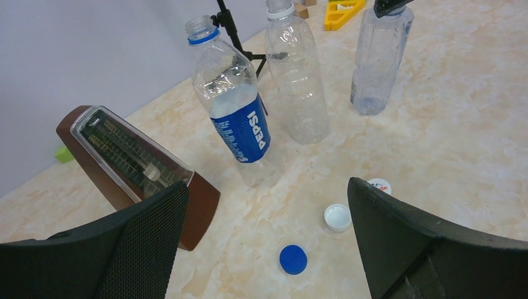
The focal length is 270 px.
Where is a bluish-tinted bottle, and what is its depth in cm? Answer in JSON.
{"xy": [383, 33], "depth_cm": 31.1}
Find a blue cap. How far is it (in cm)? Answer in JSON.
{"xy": [294, 258], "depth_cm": 29.8}
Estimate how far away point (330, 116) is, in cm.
44.4
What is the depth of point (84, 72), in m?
0.54
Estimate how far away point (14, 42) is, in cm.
45.9
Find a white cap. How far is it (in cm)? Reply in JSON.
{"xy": [338, 219], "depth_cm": 31.1}
